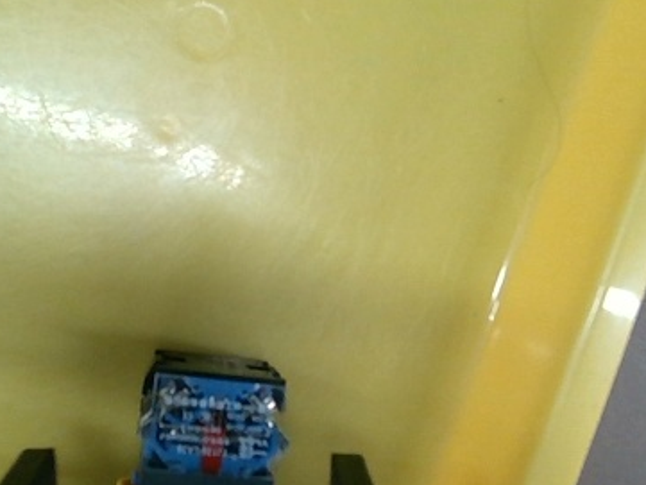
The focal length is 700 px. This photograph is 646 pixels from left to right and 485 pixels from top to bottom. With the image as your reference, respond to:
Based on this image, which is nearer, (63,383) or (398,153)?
(63,383)

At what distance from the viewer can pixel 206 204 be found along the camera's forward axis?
19.0 centimetres

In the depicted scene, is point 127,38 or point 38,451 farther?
point 127,38

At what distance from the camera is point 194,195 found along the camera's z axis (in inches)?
7.45

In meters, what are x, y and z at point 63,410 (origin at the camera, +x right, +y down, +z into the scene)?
(-0.071, 0.046, 0.182)

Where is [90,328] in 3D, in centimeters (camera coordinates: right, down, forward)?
(-6.3, 2.3, 18.3)

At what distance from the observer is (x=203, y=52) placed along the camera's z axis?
0.188 meters

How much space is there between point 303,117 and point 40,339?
95 mm

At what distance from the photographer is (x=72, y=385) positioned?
183 millimetres

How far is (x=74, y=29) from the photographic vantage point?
7.06 inches

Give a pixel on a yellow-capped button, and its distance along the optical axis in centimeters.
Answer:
(210, 455), 16.5 centimeters

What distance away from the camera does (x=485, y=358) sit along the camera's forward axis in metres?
0.211

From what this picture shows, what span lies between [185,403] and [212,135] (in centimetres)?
7.3

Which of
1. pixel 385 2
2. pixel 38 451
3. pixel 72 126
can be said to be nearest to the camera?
pixel 38 451

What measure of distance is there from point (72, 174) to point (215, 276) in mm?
48

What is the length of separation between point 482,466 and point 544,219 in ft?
0.242

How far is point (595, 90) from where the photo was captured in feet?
0.700

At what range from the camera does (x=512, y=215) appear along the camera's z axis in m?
0.214
